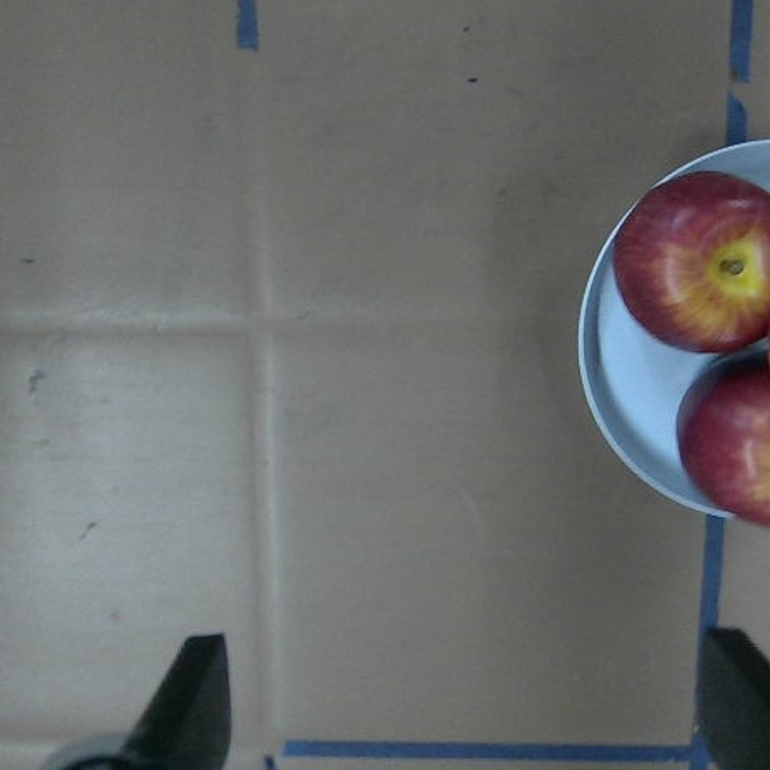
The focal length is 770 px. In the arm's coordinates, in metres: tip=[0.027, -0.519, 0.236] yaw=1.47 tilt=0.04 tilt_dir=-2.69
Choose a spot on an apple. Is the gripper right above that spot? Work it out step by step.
Apple: pixel (707, 250)
Where the gripper would land: (437, 447)
Error right in the picture ~ 0.108 m
Error up in the picture ~ 0.091 m
Picture right, in the arm's axes = (cos(yaw), sin(yaw)) = (cos(1.47), sin(1.47)) = (0.101, 0.995)
Picture up, in the arm's axes = (-sin(yaw), cos(yaw)) = (-0.995, 0.101)
Move = error right * picture right + error up * picture up = 0.108 * (0.101, 0.995) + 0.091 * (-0.995, 0.101) = (-0.080, 0.117) m
Target = tip + move = (0.027, -0.519) + (-0.080, 0.117) = (-0.053, -0.402) m
Length of the move = sqrt((-0.080)**2 + 0.117**2) = 0.142 m
Lined up (within 0.02 m)? 0.142 >= 0.02, so no
